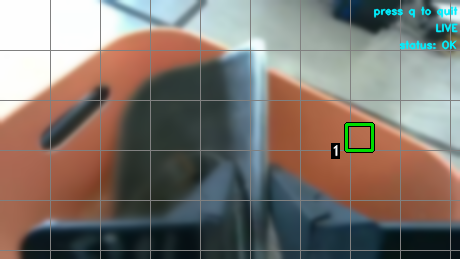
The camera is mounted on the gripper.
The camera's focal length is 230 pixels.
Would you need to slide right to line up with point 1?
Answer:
Yes
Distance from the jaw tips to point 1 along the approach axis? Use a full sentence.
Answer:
Projected onto the approach axis, the distance from the fingertips to point 1 comes to 8.2 cm.
